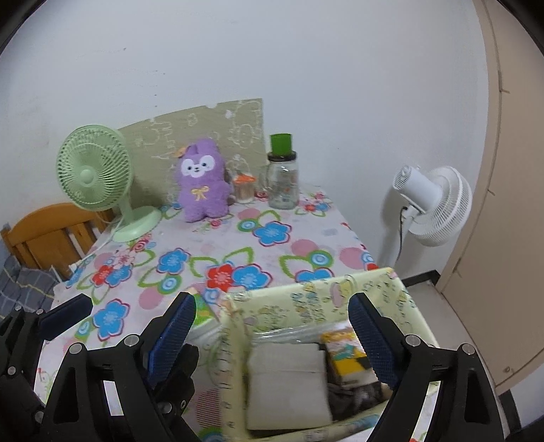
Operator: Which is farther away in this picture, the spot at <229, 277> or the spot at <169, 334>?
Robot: the spot at <229, 277>
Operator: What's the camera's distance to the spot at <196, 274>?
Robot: 378 mm
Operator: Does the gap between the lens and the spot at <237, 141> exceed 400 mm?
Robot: yes
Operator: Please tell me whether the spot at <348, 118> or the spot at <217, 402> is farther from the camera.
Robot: the spot at <348, 118>
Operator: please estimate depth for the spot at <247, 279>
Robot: 362 mm
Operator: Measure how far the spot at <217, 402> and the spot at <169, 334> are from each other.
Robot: 198 mm
